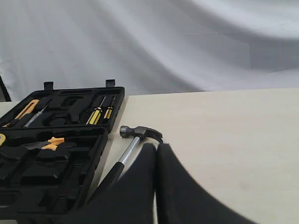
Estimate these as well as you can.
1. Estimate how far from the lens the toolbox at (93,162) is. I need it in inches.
16.7
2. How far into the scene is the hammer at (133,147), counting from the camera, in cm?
48.3
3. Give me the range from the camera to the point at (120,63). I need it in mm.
839
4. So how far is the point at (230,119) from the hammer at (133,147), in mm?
227
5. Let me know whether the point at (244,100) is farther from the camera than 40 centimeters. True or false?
True
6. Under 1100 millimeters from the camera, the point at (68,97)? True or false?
True
